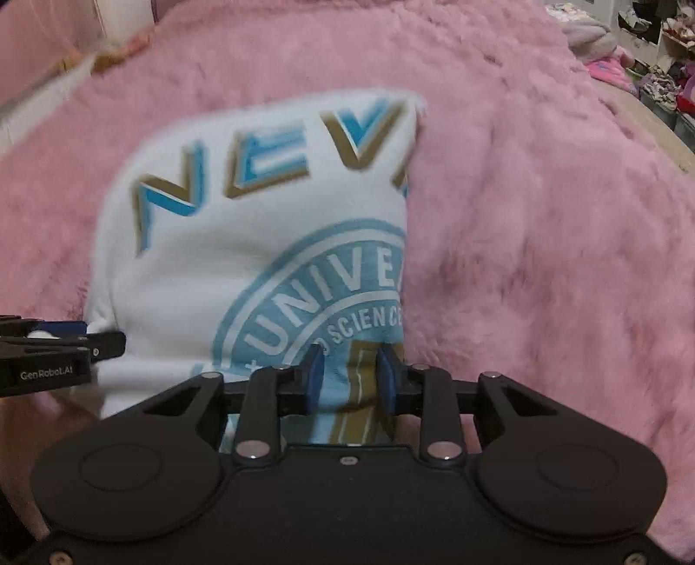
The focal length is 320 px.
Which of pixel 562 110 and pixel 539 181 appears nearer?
pixel 539 181

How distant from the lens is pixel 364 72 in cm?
36.5

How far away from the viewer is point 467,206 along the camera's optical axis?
0.634ft

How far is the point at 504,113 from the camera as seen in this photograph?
0.884ft

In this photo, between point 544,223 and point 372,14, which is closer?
point 544,223

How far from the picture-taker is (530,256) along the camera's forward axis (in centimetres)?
16.3

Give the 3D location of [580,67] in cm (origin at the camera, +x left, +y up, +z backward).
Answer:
(-53.4, 51.1, -49.1)

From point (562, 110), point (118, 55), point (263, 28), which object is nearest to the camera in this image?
point (562, 110)

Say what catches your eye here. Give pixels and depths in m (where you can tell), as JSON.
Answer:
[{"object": "round blue university crest", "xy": [329, 299]}, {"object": "blanket", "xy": [542, 217], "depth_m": 0.177}]

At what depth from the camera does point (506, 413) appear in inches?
2.67

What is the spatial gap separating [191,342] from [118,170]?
27.0cm

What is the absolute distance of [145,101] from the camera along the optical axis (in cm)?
43.8

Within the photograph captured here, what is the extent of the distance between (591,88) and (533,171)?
40.3 centimetres

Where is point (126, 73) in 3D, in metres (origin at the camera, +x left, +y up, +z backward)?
(0.751, 0.707, -0.715)

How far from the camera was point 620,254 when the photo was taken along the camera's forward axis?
0.15m

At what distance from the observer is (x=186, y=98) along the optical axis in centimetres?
39.7

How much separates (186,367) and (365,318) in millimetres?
95

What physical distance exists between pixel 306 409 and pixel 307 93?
13.96 inches
